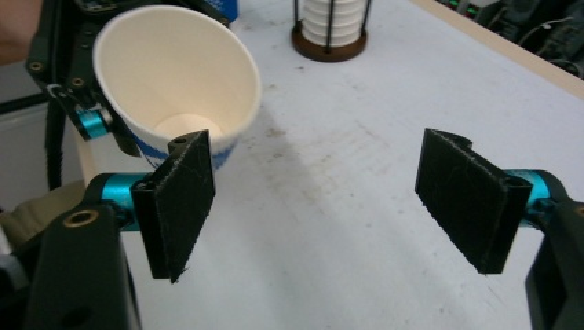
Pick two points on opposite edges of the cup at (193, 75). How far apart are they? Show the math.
Real size ≈ 7.0 cm
Opposite edges: (124, 120), (242, 44)
Size in pixels = √((242 - 124)² + (120 - 44)²) = 140 px
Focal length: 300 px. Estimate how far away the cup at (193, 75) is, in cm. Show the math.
Depth = focal length · real size / size in pixels = 300 · 7.0 / 140 = 15.0 cm
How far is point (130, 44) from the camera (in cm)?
14.6
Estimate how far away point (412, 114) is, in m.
0.333
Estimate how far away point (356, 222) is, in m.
0.258
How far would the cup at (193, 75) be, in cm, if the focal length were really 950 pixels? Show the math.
Depth = focal length · real size / size in pixels = 950 · 7.0 / 140 = 47.5 cm
